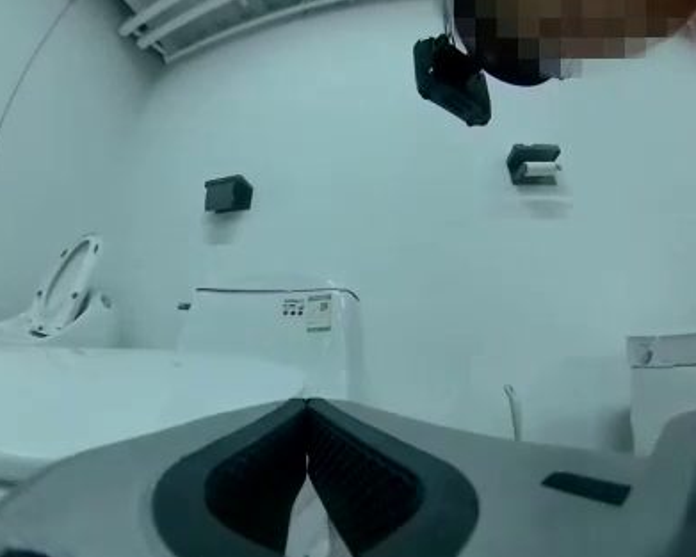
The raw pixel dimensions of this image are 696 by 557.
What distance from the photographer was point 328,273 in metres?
0.859

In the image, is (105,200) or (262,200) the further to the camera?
(105,200)

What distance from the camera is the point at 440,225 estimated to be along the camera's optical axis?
0.840 metres

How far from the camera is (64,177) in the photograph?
940 mm

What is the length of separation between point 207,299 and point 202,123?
1209 mm

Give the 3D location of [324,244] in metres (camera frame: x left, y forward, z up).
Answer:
(0.076, 0.886, 0.113)

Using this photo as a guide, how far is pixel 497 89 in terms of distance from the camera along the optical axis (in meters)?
0.943

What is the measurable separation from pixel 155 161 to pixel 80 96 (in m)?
0.743

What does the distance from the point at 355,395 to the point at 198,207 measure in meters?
1.025

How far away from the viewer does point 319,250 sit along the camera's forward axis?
0.884 m

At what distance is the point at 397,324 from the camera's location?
2.571 feet

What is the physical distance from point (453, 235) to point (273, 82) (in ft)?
3.918

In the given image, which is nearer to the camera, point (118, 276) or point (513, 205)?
point (513, 205)

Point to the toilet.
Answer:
[0,403]

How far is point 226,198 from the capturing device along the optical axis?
902 mm

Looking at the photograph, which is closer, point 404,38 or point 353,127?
point 353,127

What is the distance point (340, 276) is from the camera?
84.9cm

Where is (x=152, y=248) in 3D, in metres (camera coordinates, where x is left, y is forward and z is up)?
(0.892, 1.025, 0.136)
